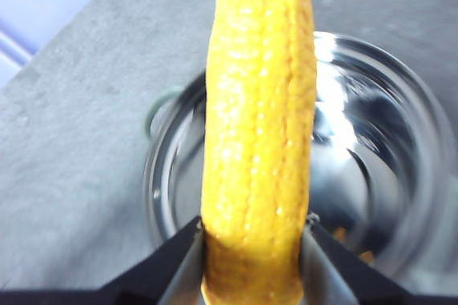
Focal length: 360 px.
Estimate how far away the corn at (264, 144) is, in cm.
11.3
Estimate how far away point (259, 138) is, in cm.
10.8
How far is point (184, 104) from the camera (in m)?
0.32
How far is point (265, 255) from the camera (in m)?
0.11
